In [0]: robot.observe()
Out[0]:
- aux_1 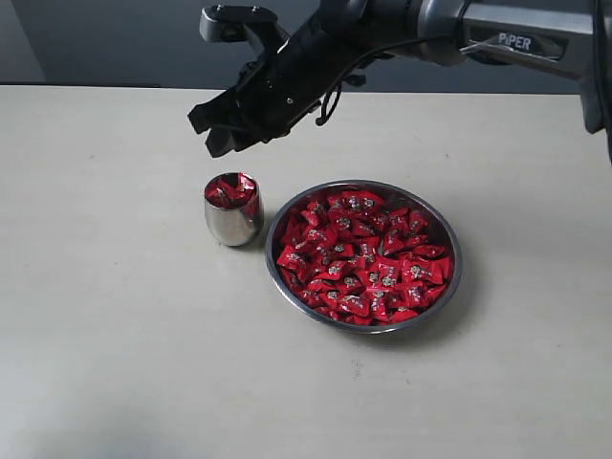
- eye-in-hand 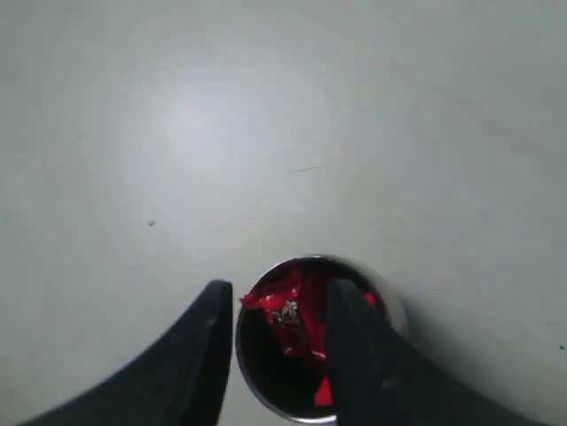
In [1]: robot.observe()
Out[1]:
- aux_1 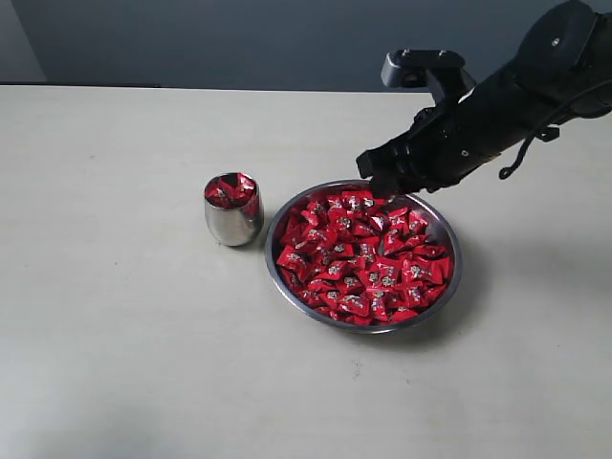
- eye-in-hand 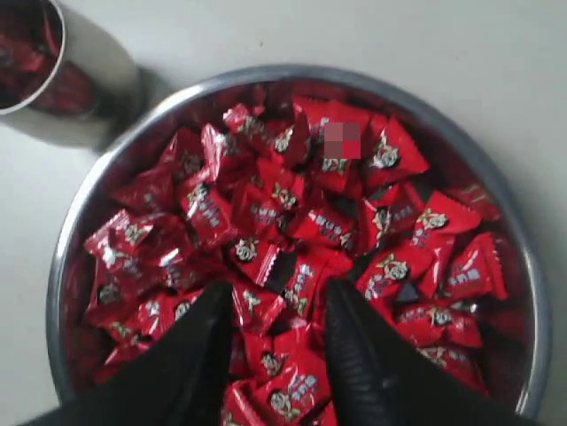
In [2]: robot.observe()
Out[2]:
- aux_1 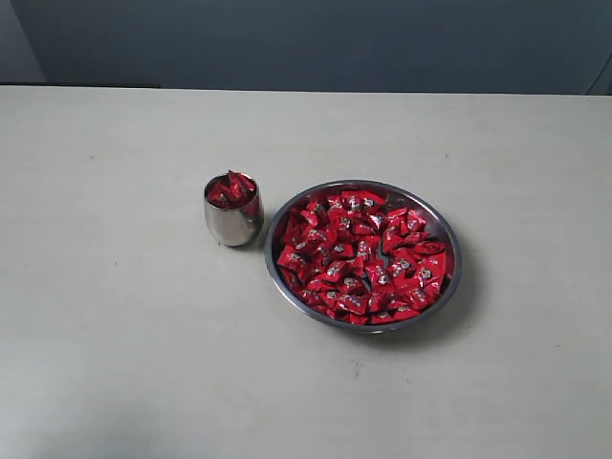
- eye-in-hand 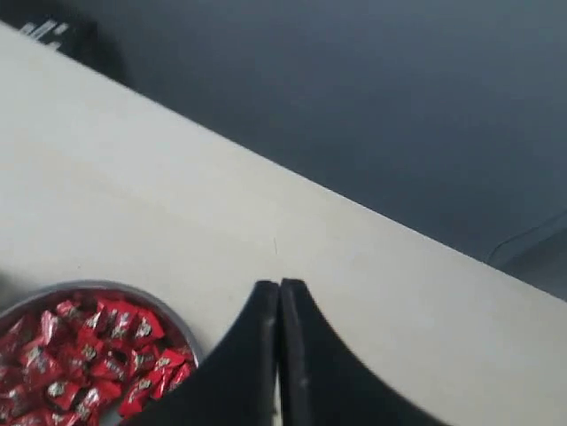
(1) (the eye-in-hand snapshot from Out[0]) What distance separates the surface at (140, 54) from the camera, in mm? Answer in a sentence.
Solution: The distance between the lens and the surface at (140, 54) is 358 mm.
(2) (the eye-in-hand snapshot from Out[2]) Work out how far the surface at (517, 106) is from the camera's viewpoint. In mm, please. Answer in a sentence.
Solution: The surface at (517, 106) appears at a camera distance of 771 mm.
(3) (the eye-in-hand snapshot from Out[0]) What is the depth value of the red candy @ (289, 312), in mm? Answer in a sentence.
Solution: The range from the camera to the red candy @ (289, 312) is 188 mm.
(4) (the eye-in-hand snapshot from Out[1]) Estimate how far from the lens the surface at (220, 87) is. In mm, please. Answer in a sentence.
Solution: Seen from the camera, the surface at (220, 87) lies at a depth of 225 mm.
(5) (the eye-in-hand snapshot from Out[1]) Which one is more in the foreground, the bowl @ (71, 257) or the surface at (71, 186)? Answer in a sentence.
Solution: Between the surface at (71, 186) and the bowl @ (71, 257), the nearer to the camera turns out to be the bowl @ (71, 257).
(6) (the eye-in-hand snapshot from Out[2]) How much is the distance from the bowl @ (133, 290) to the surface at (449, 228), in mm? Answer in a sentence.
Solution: Between the bowl @ (133, 290) and the surface at (449, 228), the distance is 831 mm.
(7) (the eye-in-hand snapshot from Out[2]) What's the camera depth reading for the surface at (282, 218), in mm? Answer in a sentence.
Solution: As far as I can tell, the surface at (282, 218) is 615 mm from the camera.
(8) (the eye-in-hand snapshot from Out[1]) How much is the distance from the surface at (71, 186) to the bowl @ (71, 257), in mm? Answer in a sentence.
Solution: Going straight from the surface at (71, 186) to the bowl @ (71, 257) covers 67 mm.
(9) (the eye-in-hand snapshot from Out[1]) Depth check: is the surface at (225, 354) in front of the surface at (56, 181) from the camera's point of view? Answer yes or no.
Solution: yes
